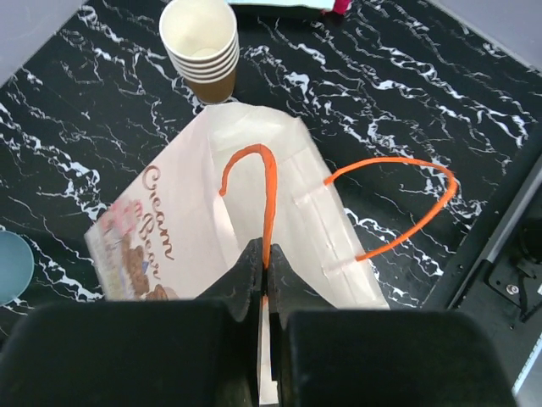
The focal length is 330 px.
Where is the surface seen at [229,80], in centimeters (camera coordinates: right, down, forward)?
(-5.8, -17.0, 44.5)

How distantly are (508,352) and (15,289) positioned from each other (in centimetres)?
55.9

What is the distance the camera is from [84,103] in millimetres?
501

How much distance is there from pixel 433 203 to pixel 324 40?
0.313 m

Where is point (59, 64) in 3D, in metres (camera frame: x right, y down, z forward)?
(-0.331, -0.221, 0.509)

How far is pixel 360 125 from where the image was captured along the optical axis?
516 millimetres

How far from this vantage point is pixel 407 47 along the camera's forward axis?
542mm

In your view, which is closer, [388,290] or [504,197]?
[388,290]

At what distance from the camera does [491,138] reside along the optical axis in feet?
1.716

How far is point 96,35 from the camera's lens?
0.520 metres

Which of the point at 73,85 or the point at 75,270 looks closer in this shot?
the point at 75,270

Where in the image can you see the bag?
[203, 229]

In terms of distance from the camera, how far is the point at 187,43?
0.438 m

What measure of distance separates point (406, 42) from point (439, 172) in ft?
0.738

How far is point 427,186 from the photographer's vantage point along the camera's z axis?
1.656 ft

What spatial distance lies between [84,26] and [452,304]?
712 millimetres

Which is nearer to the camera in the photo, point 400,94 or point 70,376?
point 70,376

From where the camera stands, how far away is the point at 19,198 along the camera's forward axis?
18.60 inches
